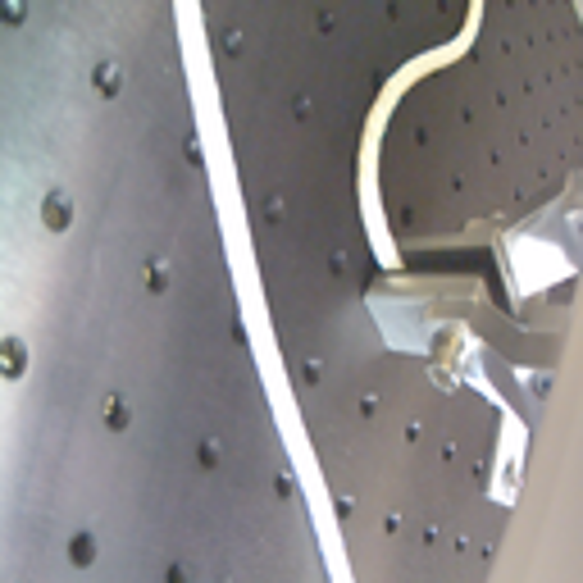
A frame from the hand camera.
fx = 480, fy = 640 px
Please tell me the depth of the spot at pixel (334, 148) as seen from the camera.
132 millimetres

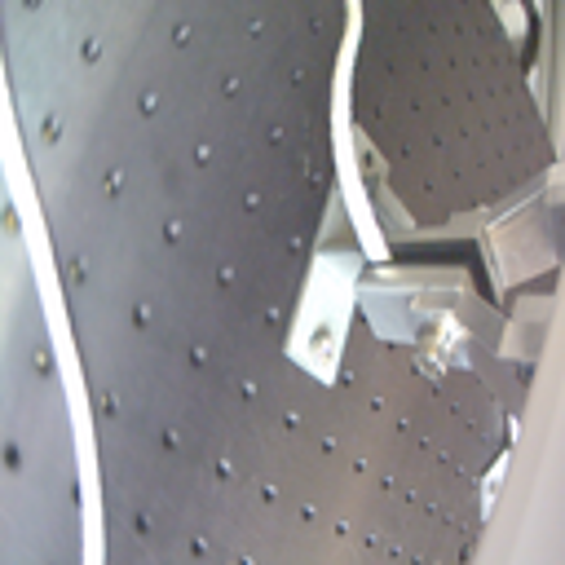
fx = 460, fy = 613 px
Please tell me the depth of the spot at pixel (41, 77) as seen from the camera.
127 millimetres

